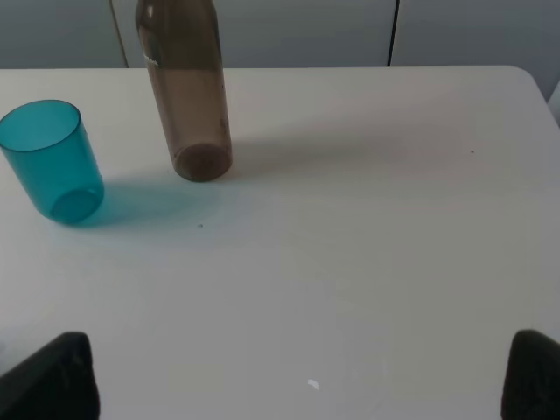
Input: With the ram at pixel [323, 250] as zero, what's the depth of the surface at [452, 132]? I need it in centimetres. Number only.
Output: not visible
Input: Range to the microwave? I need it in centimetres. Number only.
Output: not in this picture
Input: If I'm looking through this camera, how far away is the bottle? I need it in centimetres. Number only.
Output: 43.1
